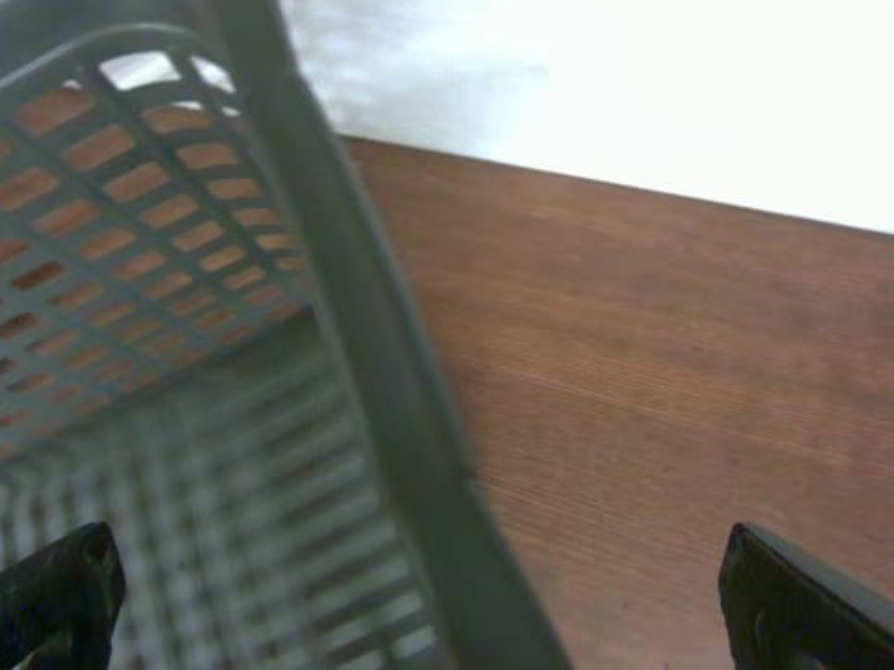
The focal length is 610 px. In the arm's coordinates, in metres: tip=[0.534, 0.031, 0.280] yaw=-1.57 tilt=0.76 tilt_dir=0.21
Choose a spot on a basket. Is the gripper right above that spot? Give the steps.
Basket: pixel (135, 361)
Going straight down, the gripper lands at: (433, 552)
Offset right in the picture ≈ -0.233 m
Offset up in the picture ≈ 0.102 m
Picture right, in the arm's axes = (cos(yaw), sin(yaw)) = (cos(-1.57), sin(-1.57)) = (0.001, -1.000)
Picture up, in the arm's axes = (-sin(yaw), cos(yaw)) = (1.000, 0.001)
Move = offset right × picture right + offset up × picture up = -0.233 × (0.001, -1.000) + 0.102 × (1.000, 0.001) = (0.102, 0.233) m
Goal = tip + move = (0.534, 0.031) + (0.102, 0.233) = (0.636, 0.264) m
Length of the move = √(0.102² + 0.233²) = 0.254 m
Lined up (within 0.02 m)? 0.254 ≥ 0.02, so no
